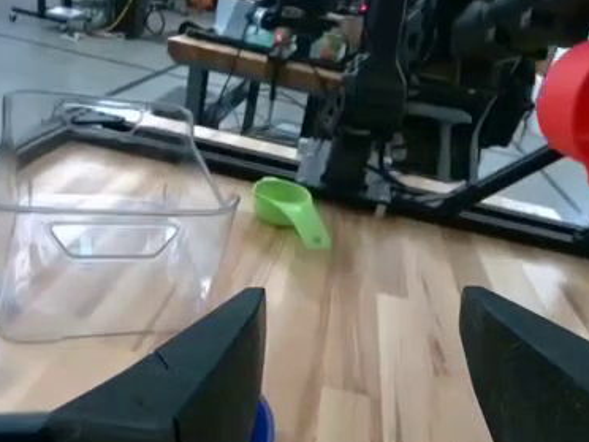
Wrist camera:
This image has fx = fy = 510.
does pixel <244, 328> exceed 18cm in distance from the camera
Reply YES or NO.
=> NO
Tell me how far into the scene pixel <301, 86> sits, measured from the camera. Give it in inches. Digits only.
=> 65.9
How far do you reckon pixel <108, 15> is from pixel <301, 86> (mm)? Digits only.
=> 4517
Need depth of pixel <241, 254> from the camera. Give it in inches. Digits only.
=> 20.5
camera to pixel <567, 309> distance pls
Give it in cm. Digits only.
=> 54.1
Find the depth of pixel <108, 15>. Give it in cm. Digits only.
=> 538.8
